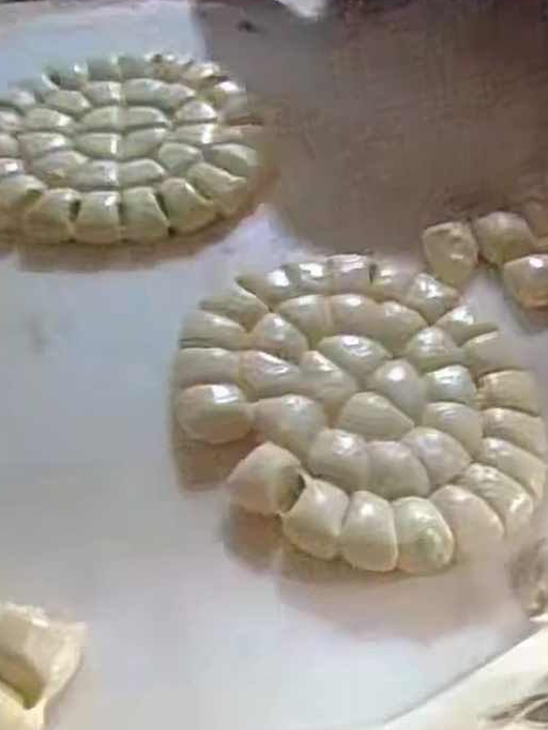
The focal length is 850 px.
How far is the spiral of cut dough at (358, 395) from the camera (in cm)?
62.5
